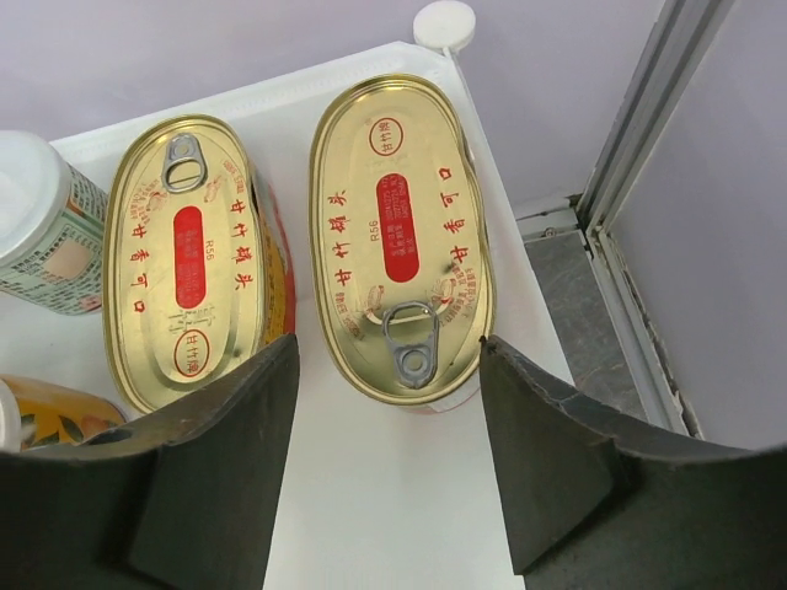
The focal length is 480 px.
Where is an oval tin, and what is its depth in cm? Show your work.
Position in the image: (400, 246)
Edge pixels: (313, 253), (485, 236)
Apparent size = sqrt((485 - 313)^2 + (253 - 236)^2) = 173 px
True size: about 6.9 cm
Depth = focal length * true size / apparent size = 480 * 6.9 / 173 = 19.1 cm
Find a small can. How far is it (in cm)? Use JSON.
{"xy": [53, 209], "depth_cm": 19.7}
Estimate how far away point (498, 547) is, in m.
0.181
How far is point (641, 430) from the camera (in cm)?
7.9
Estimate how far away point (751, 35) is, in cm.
30.6
